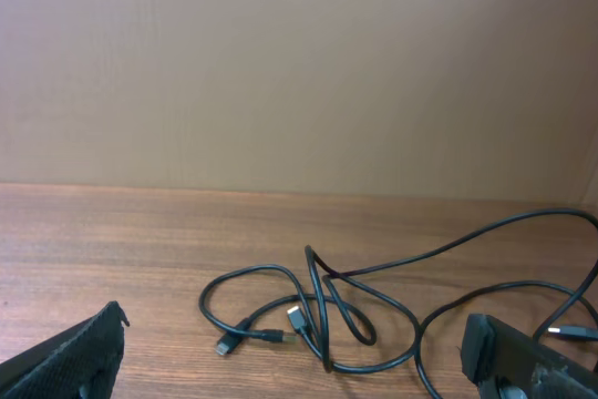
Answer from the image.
claw tip to the small connector at 576,333 distance - 38 cm
